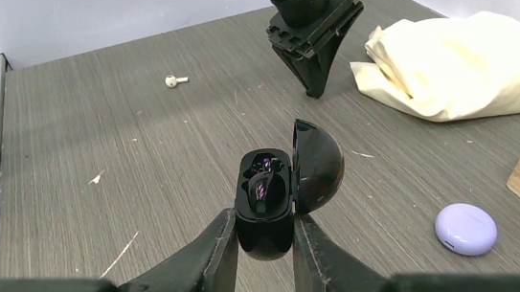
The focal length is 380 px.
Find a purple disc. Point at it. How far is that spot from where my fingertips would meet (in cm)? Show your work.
Where the fingertips would meet: at (265, 218), depth ≈ 14.9 cm
Purple disc: at (465, 229), depth ≈ 31.4 cm
Ahead = object depth − fingertip depth = 31.4 − 14.9 = 16.5 cm
Right of the fingertips ≈ 16.6 cm
Down from the fingertips ≈ 2.9 cm
Distance = √(ahead² + right² + down²) = √(16.5² + 16.6² + 2.9²) = 23.6 cm
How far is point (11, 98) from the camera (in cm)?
53.4
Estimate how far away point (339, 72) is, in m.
0.534
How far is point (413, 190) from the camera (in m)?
0.373
